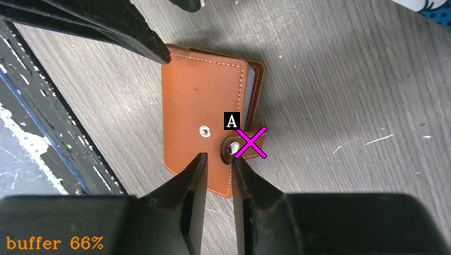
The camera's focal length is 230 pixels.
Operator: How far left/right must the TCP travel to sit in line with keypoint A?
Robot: About 0.9 in right.
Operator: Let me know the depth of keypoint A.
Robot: The camera is 6.2 in from keypoint A.
